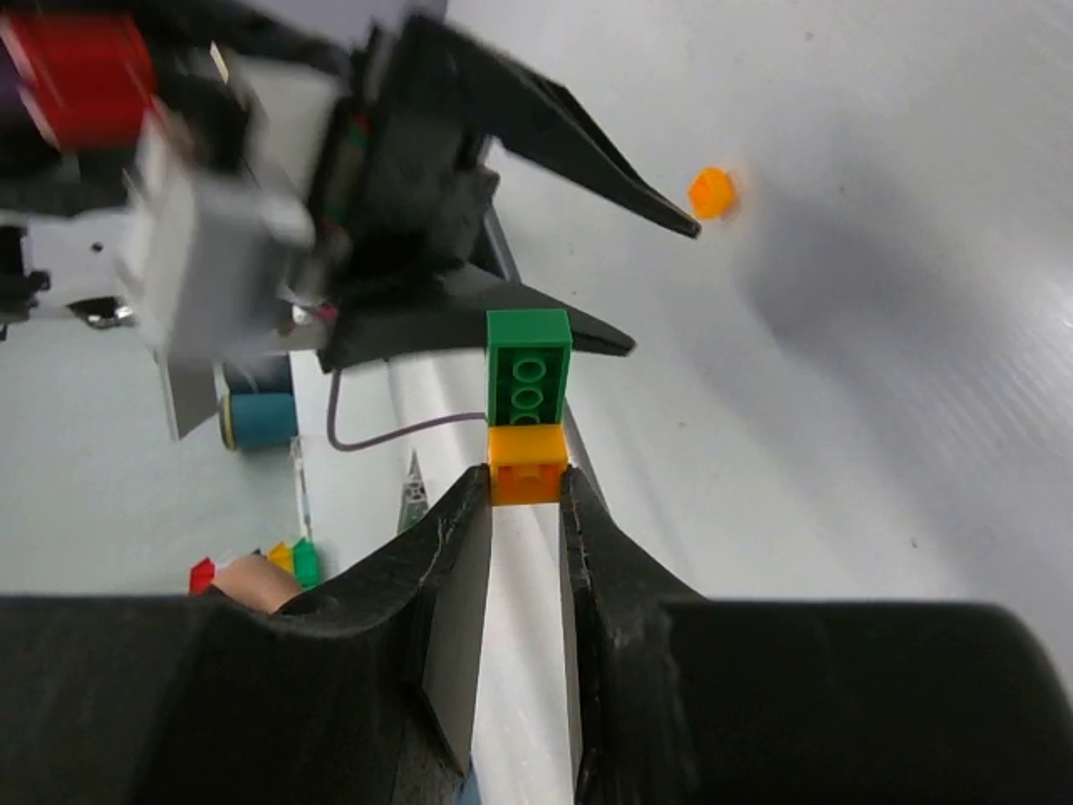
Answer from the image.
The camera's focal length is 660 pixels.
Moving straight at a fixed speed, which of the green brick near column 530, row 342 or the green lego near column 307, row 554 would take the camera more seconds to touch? The green lego.
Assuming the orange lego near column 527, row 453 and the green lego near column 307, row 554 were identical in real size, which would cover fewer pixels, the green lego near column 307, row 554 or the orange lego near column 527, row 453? The green lego.
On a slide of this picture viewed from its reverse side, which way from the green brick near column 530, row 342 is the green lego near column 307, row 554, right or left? Right.
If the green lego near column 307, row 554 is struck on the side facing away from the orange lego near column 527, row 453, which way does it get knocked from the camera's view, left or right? Right.
